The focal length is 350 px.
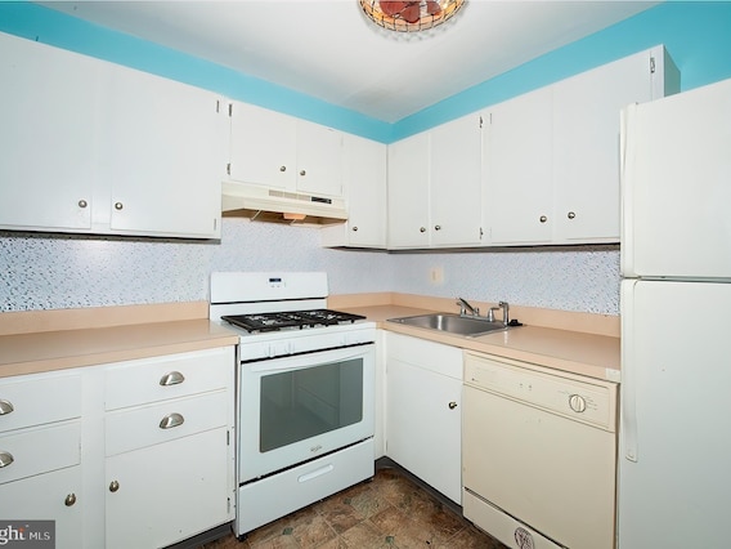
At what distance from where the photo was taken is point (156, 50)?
203 cm

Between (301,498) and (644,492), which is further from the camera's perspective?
(301,498)

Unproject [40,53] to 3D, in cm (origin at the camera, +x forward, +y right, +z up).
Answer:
(153, -136, 93)

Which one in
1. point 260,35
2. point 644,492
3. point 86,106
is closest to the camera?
point 644,492

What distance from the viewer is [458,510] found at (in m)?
1.77

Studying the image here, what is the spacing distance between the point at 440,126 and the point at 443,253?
89 centimetres

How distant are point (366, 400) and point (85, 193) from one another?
1.75 m

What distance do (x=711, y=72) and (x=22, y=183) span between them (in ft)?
9.71

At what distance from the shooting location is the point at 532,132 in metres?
1.78

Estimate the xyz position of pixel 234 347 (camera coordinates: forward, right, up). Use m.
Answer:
(1.71, -0.62, -0.35)

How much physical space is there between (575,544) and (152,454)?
170cm

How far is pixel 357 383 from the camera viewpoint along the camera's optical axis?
2076 mm

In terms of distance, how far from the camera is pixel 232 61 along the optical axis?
2.17 metres

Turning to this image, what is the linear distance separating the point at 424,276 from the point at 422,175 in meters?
0.82

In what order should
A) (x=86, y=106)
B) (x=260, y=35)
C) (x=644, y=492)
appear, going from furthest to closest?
(x=260, y=35)
(x=86, y=106)
(x=644, y=492)

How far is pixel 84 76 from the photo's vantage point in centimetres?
161

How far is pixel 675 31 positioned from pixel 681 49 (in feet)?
0.33

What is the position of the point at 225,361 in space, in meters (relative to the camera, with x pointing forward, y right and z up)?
(1.66, -0.65, -0.40)

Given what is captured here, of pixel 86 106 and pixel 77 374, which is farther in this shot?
pixel 86 106

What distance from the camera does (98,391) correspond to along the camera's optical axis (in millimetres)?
1382

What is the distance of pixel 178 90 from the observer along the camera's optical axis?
1.84 meters

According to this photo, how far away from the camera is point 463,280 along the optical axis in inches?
99.1
